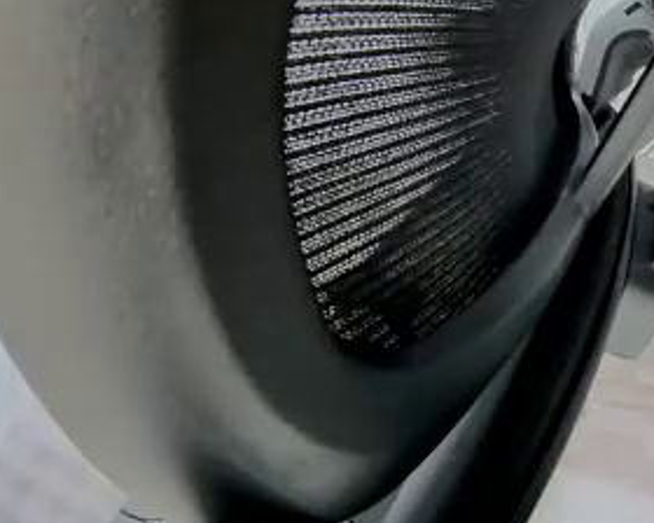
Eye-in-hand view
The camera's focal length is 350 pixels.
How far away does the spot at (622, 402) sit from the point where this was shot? Approximately 77.1 cm.
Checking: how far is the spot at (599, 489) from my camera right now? 62.6 cm or so.
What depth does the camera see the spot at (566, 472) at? I'd say 71.7 cm.
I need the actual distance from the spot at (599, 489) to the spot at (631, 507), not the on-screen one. Straight line: 10.8 cm.
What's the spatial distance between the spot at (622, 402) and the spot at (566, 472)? Looks like 30.7 cm.
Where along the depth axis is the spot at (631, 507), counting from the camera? The spot at (631, 507) sits about 53.4 cm away.
